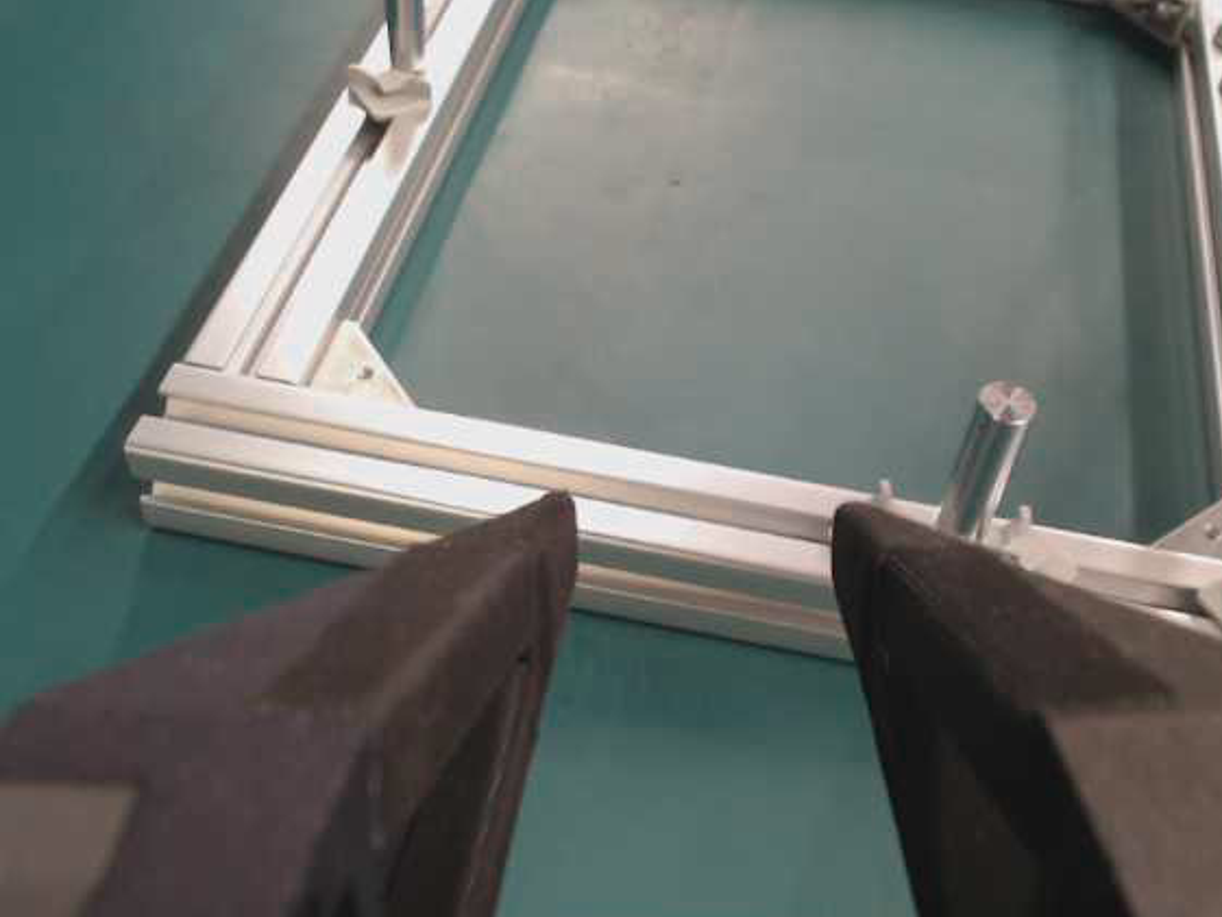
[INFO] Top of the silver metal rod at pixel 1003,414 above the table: 0.073 m
